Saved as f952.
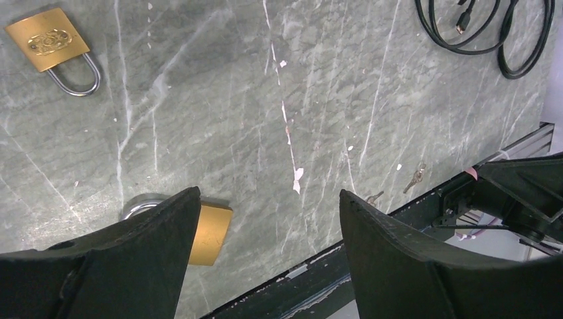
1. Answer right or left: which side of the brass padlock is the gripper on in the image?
right
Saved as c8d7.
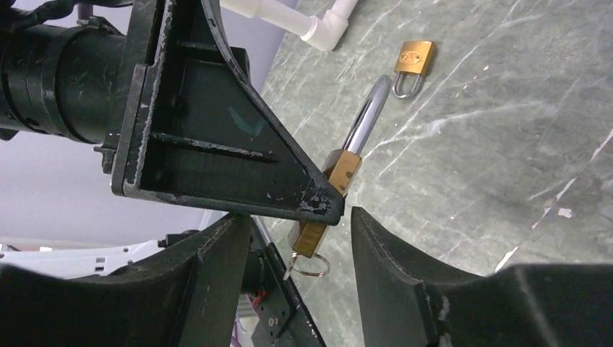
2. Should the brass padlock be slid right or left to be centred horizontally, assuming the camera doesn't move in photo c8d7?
left
